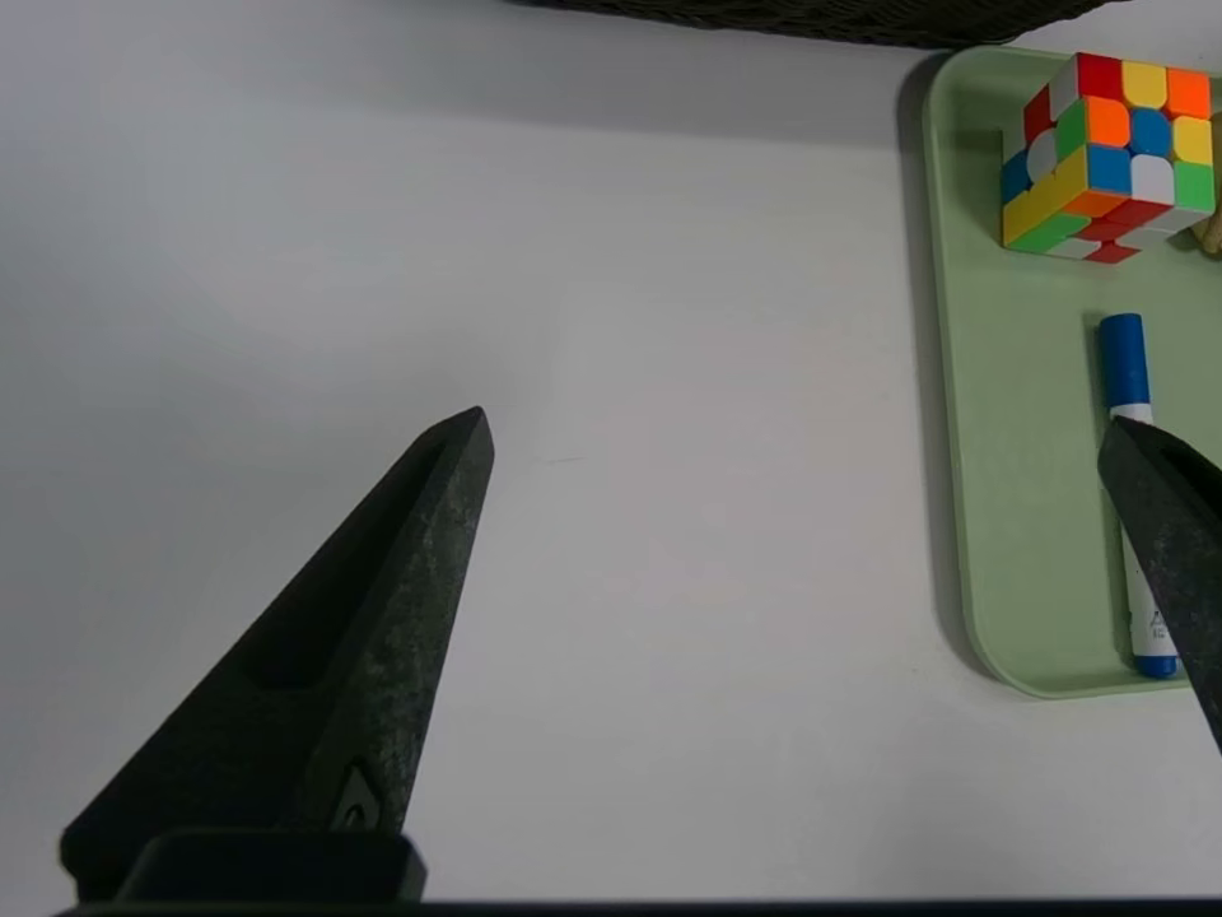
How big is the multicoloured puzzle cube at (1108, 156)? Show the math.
Real size ≈ 7.9 cm
Endpoints: (1108, 57), (1108, 263)
Size in the image = 263 - 57 = 206 px
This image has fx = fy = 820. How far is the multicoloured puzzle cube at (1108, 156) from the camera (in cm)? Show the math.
Distance = focal length × real size / size in the image = 820 × 7.9 / 206 = 31.4 cm
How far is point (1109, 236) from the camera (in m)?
0.326
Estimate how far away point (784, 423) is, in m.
0.311
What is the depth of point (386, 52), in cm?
30.0
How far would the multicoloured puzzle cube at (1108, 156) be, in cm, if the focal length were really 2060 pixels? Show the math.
Distance = focal length × real size / size in the image = 2060 × 7.9 / 206 = 79.0 cm
